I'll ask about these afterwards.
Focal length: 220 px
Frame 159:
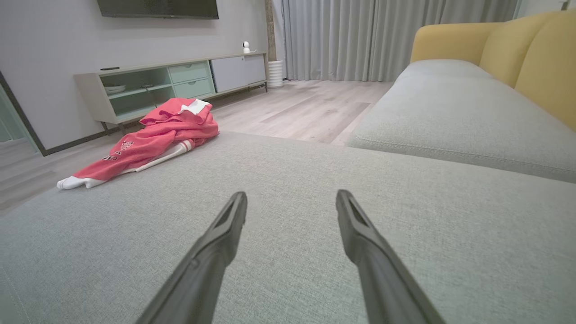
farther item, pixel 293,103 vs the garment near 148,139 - Pixel 293,103
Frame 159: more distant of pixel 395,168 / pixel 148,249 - Pixel 395,168
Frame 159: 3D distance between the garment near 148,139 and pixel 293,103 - 217.8 centimeters
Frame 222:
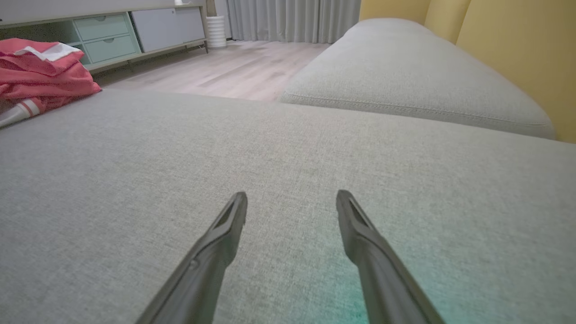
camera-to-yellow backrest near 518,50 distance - 56.6 centimeters
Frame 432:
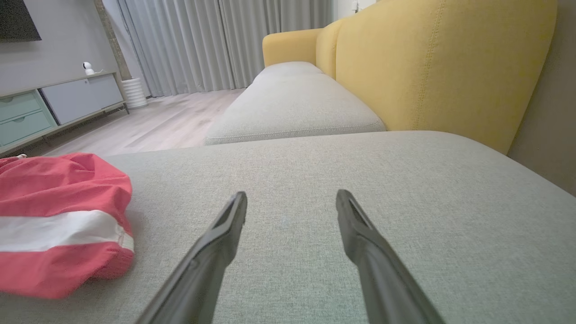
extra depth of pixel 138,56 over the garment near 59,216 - 317.5 centimeters
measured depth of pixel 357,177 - 29.6 centimeters
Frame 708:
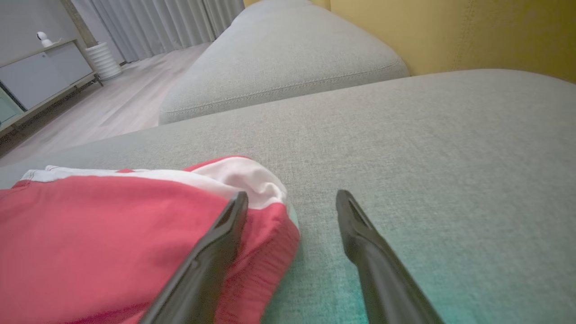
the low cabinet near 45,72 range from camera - 177.3 centimeters
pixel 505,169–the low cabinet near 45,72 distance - 291.2 centimeters
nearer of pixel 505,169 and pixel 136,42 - Pixel 505,169
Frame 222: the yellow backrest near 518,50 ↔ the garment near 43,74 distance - 104.3 centimeters
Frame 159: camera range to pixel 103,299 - 20.1 centimeters
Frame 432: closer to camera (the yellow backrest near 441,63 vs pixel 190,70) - The yellow backrest near 441,63
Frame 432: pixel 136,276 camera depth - 19.8 centimeters
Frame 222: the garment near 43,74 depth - 30.3 centimeters
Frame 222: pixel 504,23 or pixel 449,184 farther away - Pixel 504,23
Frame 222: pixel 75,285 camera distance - 10.8 centimeters
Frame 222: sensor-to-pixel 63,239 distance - 12.9 centimeters
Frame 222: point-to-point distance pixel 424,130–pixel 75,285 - 30.6 centimeters
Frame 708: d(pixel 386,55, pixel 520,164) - 39.1 centimeters
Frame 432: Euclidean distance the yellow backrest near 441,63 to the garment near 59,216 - 68.8 centimeters
